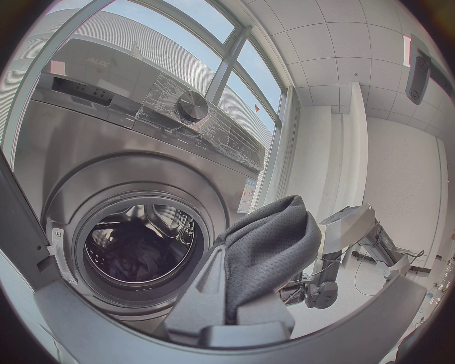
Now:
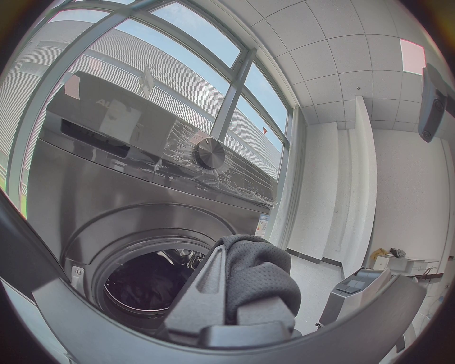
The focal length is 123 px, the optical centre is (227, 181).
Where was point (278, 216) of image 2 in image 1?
[268, 193]
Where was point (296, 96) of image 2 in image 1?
[291, 76]
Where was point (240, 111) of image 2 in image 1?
[231, 89]
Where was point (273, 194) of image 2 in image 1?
[260, 159]
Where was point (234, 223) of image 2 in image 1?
[219, 183]
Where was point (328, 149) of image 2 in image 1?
[320, 132]
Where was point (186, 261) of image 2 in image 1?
[175, 234]
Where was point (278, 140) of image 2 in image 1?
[270, 119]
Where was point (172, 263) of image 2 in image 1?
[161, 236]
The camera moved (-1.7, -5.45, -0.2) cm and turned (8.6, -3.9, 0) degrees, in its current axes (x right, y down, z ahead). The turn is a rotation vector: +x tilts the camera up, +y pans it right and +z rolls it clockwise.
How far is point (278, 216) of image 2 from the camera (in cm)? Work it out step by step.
Same point in image 1: (268, 193)
Lens distortion: small
Without the rotation = (268, 193) rotated by (-8.6, 3.9, 0) degrees = (279, 213)
Parallax in y = 213 - 216 = -3 px, too small to triangulate
Depth ~ 180.3 cm
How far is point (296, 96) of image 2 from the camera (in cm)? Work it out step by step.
Same point in image 1: (291, 76)
Lens distortion: too large to triangulate
Depth ~ 185.1 cm
